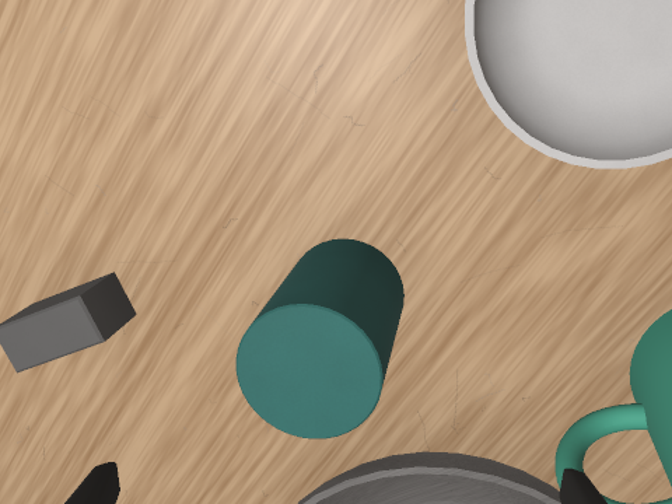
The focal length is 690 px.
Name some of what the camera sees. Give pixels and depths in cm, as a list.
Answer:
- block [65,322]: 29.4 cm
- bowl [622,72]: 24.8 cm
- cylinder [324,342]: 22.6 cm

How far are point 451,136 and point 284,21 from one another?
78 mm

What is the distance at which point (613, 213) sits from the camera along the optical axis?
268 mm

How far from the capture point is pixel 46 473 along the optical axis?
363 mm

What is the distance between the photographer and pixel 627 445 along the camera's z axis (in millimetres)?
297

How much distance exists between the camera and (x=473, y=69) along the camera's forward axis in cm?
23.3

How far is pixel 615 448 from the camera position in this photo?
298 millimetres

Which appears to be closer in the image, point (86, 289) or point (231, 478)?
point (86, 289)

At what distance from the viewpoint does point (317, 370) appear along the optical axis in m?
0.230

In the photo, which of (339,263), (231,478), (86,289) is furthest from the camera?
(231,478)

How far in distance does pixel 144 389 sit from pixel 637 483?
23.0 cm

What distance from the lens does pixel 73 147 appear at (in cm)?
30.3

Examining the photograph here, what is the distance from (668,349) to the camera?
255mm

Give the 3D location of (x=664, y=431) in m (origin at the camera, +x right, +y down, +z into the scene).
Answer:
(0.113, 0.062, 0.234)

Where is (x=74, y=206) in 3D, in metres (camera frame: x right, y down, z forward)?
(-0.116, -0.020, 0.311)

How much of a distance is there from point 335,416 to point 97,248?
0.147 m

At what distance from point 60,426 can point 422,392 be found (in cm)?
18.3
